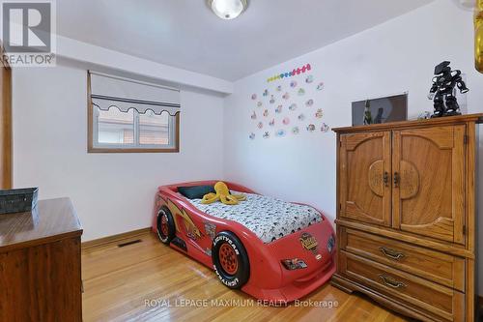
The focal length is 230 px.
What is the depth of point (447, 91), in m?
1.507
